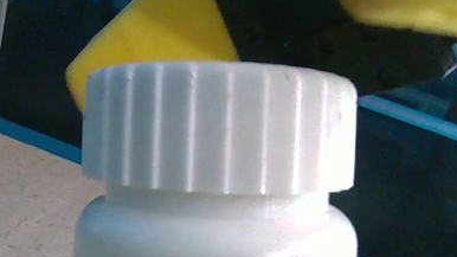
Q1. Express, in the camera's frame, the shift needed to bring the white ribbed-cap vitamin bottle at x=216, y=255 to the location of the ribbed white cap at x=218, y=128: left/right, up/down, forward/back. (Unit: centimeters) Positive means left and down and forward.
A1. [0.0, -1.5, 0.0]

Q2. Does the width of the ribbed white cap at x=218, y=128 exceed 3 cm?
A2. no

